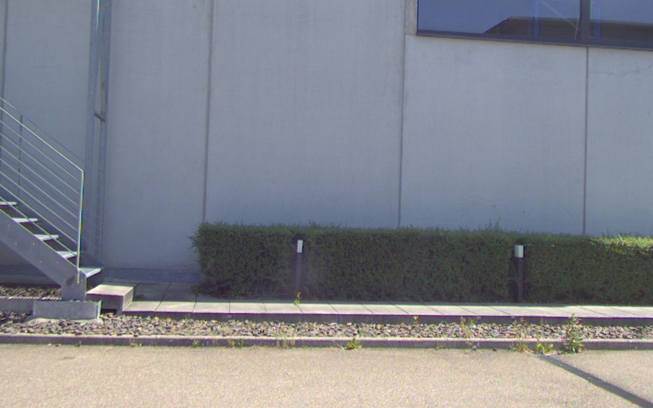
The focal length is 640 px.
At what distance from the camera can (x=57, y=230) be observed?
25.0ft

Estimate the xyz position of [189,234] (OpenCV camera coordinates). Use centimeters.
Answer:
(-197, 42, 910)

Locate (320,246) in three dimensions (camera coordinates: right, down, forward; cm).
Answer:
(-9, 51, 811)

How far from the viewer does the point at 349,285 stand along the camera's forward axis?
324 inches

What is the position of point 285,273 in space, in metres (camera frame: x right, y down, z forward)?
(-0.53, 0.85, 8.13)

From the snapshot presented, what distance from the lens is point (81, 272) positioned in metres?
6.68

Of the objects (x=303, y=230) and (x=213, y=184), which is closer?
(x=303, y=230)

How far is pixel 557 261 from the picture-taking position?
859 centimetres

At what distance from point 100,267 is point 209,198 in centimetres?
217

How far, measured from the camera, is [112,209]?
29.3 feet

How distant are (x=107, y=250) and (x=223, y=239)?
2.08m

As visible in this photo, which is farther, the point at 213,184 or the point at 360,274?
the point at 213,184

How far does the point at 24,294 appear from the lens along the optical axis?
676 cm

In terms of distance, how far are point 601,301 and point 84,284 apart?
6.54 metres

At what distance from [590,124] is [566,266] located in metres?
2.55

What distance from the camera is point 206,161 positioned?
9.13 meters

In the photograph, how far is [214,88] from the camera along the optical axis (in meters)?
9.13

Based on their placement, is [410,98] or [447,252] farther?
[410,98]

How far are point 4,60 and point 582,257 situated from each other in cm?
828

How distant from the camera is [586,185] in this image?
10.0 m

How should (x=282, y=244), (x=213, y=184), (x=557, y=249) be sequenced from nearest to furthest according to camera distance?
(x=282, y=244), (x=557, y=249), (x=213, y=184)

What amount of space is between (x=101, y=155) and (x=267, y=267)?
2842mm

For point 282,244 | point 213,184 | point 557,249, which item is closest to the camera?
point 282,244
